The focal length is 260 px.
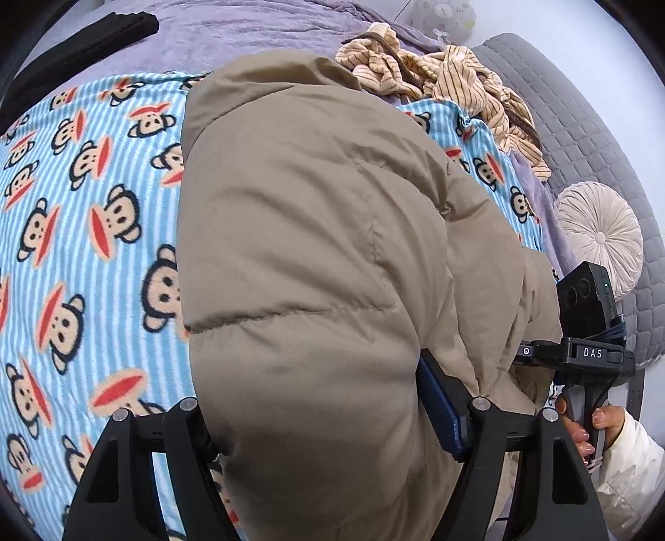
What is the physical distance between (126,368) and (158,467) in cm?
8.6

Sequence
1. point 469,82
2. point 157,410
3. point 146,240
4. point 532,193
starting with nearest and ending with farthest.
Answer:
point 157,410, point 146,240, point 469,82, point 532,193

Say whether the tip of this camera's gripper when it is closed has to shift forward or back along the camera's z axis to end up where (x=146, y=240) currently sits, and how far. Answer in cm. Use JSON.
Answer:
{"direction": "forward", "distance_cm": 6.3}

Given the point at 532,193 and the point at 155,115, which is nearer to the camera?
the point at 155,115

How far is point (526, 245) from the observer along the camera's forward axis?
0.474 metres

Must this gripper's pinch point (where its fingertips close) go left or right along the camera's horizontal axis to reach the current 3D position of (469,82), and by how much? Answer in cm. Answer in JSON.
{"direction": "right", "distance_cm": 30.5}

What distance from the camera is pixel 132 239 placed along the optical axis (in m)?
0.186

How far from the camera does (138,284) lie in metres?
0.179

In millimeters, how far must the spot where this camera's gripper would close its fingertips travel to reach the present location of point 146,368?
159

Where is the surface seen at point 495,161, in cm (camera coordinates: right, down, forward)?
(35.9, -27.3, 44.3)

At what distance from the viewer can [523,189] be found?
47.7 cm

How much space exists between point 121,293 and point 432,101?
0.595 meters

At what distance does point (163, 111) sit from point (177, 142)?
0.063 m

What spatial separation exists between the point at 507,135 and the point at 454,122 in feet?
0.798

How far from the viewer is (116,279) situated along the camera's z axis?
0.169 m

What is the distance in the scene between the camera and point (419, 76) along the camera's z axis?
0.482 meters

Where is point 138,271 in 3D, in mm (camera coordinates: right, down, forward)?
(-178, -11, 183)

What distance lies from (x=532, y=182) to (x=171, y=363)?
808 mm

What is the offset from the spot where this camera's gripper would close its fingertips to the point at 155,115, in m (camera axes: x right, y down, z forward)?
(-0.224, -0.245, 0.077)

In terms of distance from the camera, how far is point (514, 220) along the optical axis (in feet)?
1.541

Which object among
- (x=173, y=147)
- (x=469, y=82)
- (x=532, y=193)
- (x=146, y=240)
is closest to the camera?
(x=146, y=240)

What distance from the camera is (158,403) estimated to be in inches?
6.04

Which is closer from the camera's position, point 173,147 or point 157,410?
point 157,410

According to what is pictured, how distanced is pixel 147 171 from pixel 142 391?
0.726ft

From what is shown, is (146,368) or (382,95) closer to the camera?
(146,368)

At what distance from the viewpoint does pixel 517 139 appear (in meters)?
0.564

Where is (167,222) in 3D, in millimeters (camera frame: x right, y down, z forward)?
(-164, -60, 208)
